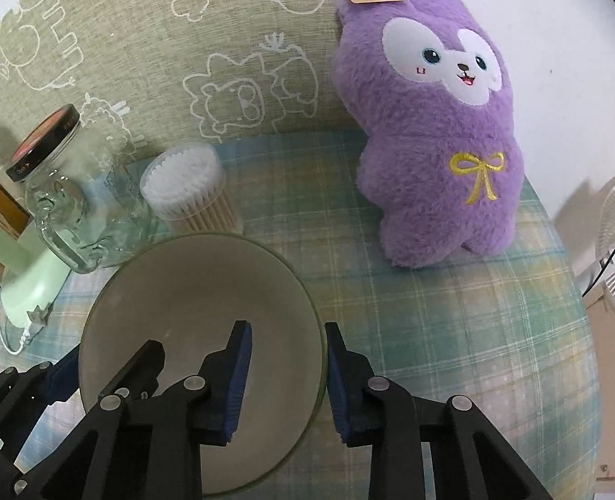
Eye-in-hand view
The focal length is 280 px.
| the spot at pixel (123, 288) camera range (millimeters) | 126 |
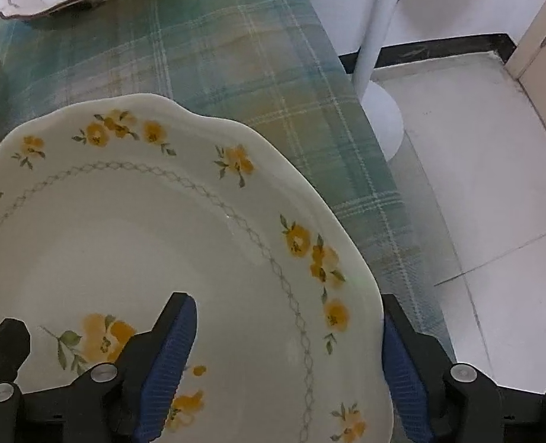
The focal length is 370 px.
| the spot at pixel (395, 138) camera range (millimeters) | 908 |
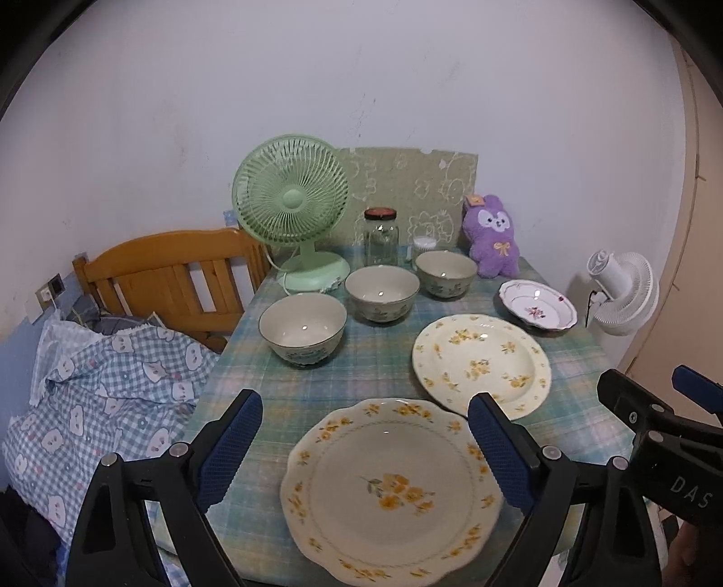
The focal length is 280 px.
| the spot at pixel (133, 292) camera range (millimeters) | 765 |
